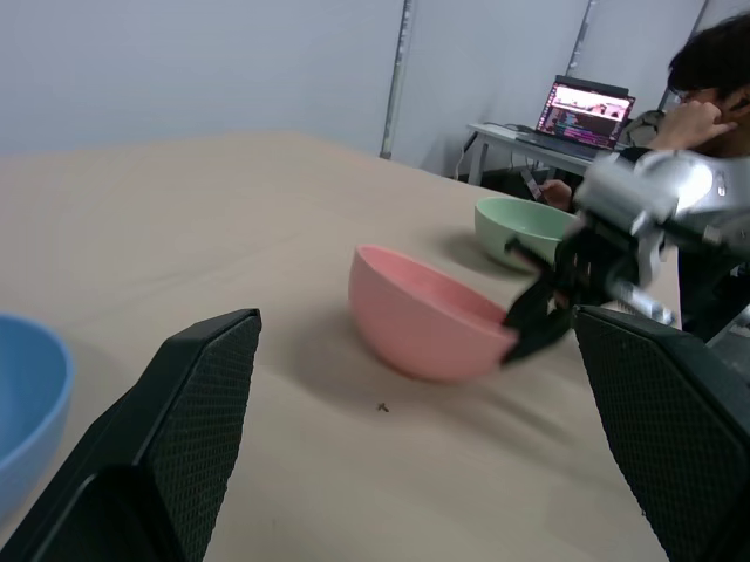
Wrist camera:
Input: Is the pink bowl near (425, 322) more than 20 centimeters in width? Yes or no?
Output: no
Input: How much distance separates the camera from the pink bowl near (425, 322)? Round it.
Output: Looks like 26 centimeters.
